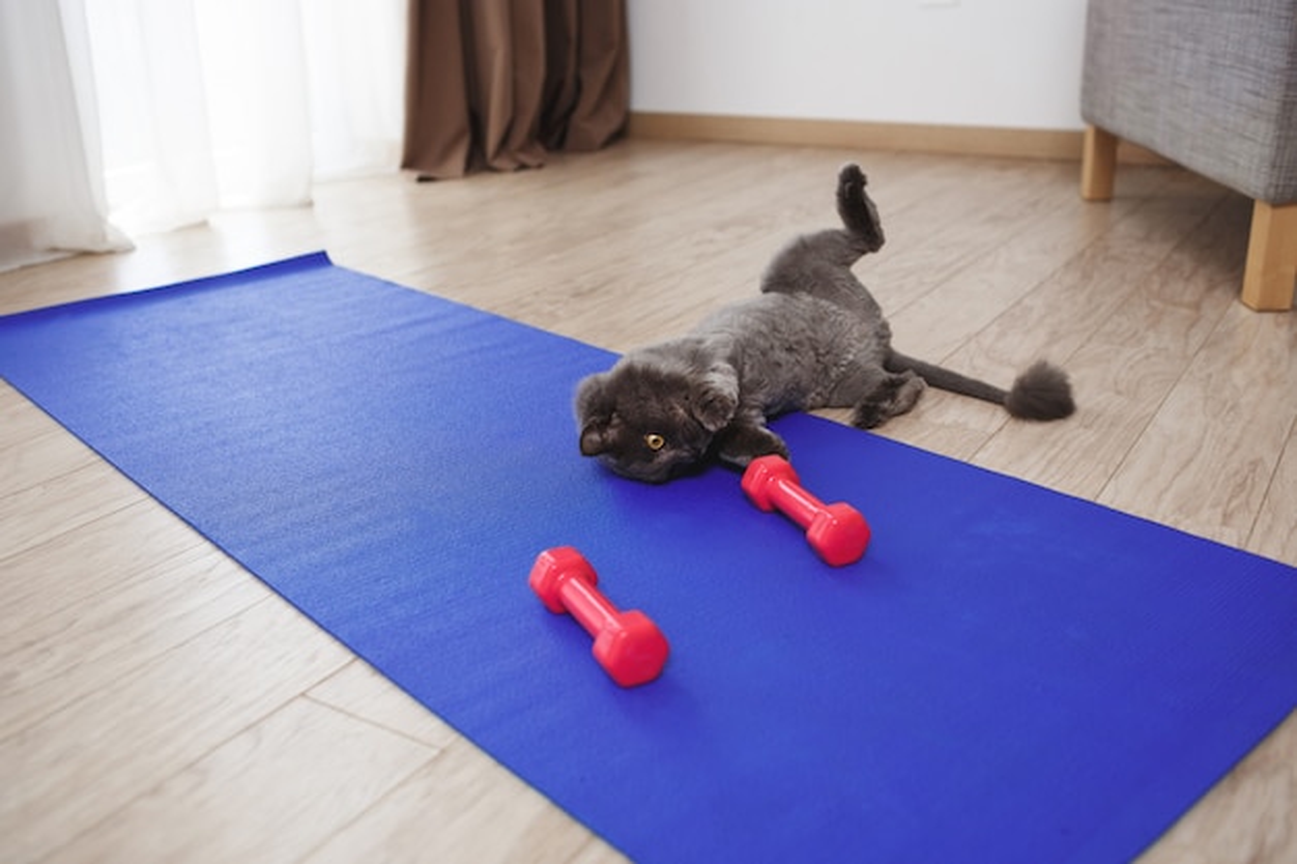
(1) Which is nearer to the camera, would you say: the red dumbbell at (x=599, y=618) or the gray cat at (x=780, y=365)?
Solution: red dumbbell
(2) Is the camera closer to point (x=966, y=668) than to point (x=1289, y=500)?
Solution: yes
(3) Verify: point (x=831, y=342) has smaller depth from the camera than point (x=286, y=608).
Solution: no
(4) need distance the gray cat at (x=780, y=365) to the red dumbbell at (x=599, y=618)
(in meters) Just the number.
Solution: 0.53
